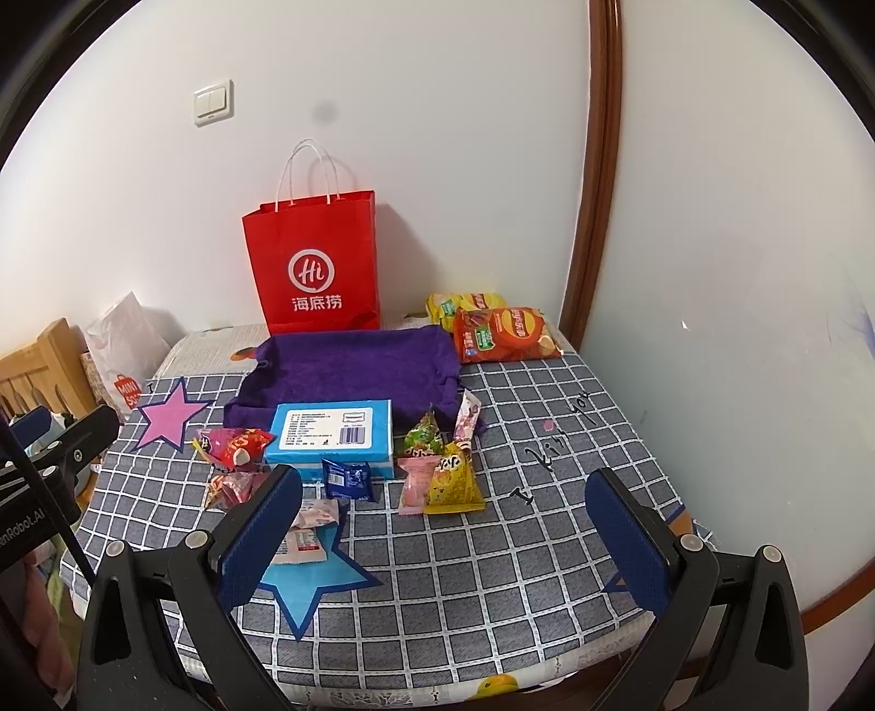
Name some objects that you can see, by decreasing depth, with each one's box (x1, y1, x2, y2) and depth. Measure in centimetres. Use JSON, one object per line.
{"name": "yellow snack bag", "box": [426, 293, 507, 333], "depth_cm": 64.2}
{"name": "red chip bag", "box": [454, 307, 561, 363], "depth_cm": 58.4}
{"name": "purple cloth", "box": [224, 325, 460, 430], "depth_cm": 56.7}
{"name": "red paper bag", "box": [242, 139, 380, 335], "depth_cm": 51.6}
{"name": "green candy bag", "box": [402, 407, 444, 457], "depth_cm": 39.1}
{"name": "pink snack packet", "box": [397, 456, 441, 515], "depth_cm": 38.3}
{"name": "blue and white box", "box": [265, 400, 394, 481], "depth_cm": 38.0}
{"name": "dark blue snack packet", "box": [322, 459, 376, 502], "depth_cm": 35.7}
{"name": "yellow snack bag", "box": [423, 391, 486, 514], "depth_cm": 35.2}
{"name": "red candy bag", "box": [192, 428, 274, 472], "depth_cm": 33.3}
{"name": "pink snack packet", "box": [202, 471, 269, 511], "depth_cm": 30.7}
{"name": "white snack packet", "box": [272, 528, 327, 564], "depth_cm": 29.6}

